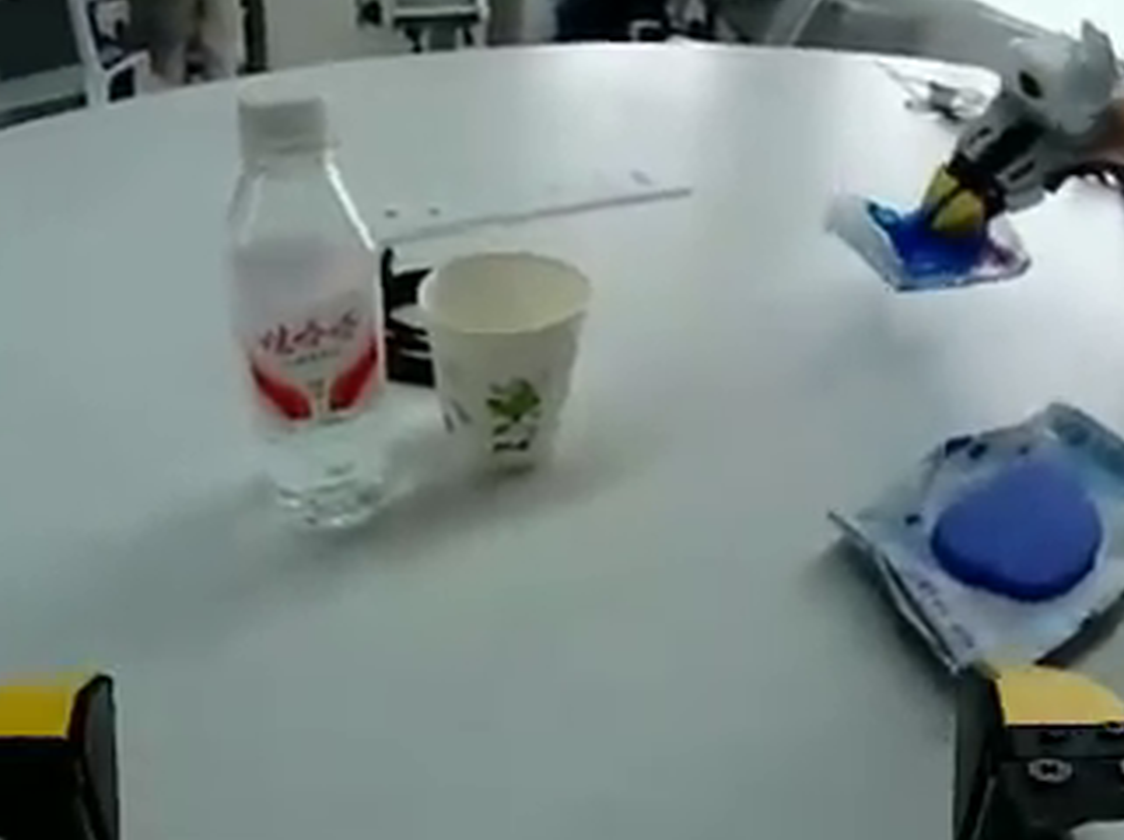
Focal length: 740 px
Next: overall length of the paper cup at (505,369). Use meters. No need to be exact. Approximately 0.09 m.
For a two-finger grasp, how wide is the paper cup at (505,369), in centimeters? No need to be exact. Approximately 6 cm.
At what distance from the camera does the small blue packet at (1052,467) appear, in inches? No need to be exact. Approximately 13 in.
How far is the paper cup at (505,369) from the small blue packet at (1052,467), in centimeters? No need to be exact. Approximately 30 cm.
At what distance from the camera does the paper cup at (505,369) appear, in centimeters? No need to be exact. Approximately 29 cm.
